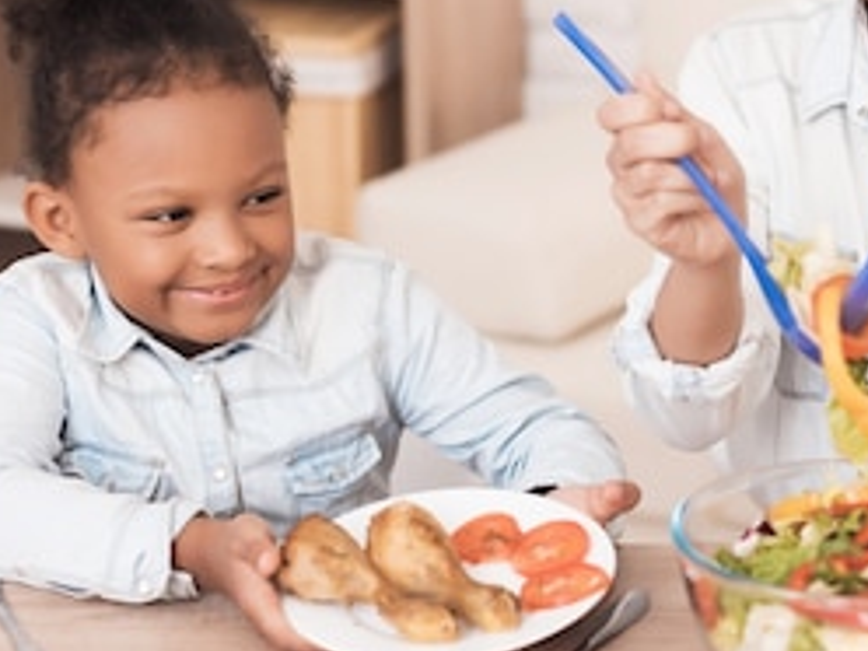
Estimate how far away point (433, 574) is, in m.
1.443
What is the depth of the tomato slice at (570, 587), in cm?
147.6
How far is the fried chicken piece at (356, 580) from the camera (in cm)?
143.2
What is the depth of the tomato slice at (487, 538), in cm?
153.5
